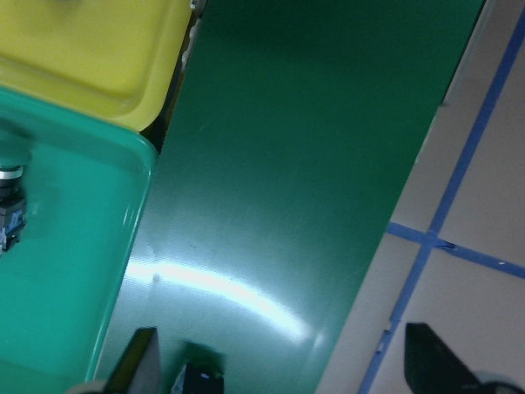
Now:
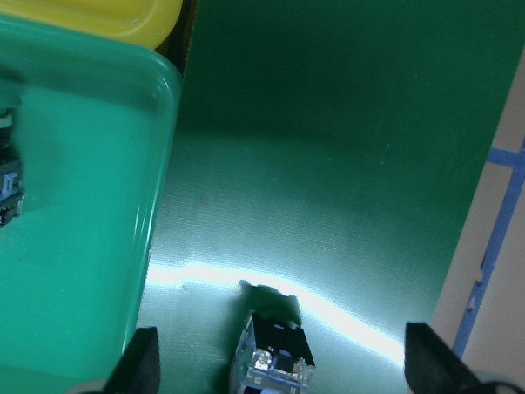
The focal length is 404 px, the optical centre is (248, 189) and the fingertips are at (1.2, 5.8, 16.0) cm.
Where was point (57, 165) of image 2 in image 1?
[55, 205]
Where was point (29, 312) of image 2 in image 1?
[20, 318]
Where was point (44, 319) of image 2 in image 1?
[32, 325]
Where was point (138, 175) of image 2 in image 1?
[119, 220]
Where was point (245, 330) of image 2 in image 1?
[179, 375]
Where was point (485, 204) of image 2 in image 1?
[396, 270]
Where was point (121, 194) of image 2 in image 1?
[103, 233]
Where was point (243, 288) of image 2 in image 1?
[180, 345]
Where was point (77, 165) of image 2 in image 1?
[70, 207]
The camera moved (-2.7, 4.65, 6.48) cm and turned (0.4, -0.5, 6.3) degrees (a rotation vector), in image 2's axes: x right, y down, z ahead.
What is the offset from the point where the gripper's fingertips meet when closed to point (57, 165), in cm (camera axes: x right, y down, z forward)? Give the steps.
Match in image 1: (55, 205)
Lens distortion: small
Corrected for the turn = (55, 205) rotated by (-0.4, 0.5, -6.3) degrees = (62, 229)
Disparity in y = 229 − 165 = 64 px
Pixels from centre = 229 − 189 = 40 px
Depth = (focal length × move down − pixels from centre × move ahead) / disparity = (404 × 4.65 − 40 × 6.48) / 64 = (1878.6 − 259.2) / 64 = 1619.4 / 64 = 25.3 cm
Right of the camera = (x − centre x) × depth / focal length = (57 − 248) × 25.3 / 404 = -12.0 cm
Down from the camera = (y − centre y) × depth / focal length = (165 − 189) × 25.3 / 404 = -1.5 cm
Offset = (right, down, depth) − fingertips = (-12.0, -1.5, 25.3) − (1.2, 5.8, 16.0) = (-13.2, -7.3, 9.3) cm
Between the fingers? no
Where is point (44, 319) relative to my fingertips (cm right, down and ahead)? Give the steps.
Match in image 1: (32, 325)
Lens distortion: small
Corrected for the turn = (32, 325) rotated by (-0.4, 0.5, -6.3) degrees = (52, 350)
Disparity in y = 350 − 319 = 31 px
Pixels from centre = 350 − 189 = 161 px
Depth = (focal length × move down − pixels from centre × move ahead) / disparity = (404 × 4.65 − 161 × 6.48) / 31 = (1878.6 − 1043.28) / 31 = 835.32 / 31 = 26.9 cm
Right of the camera = (x − centre x) × depth / focal length = (44 − 248) × 26.9 / 404 = -13.6 cm
Down from the camera = (y − centre y) × depth / focal length = (319 − 189) × 26.9 / 404 = 8.7 cm
Offset = (right, down, depth) − fingertips = (-13.6, 8.7, 26.9) − (1.2, 5.8, 16.0) = (-14.8, 2.9, 10.9) cm
Between the fingers? no
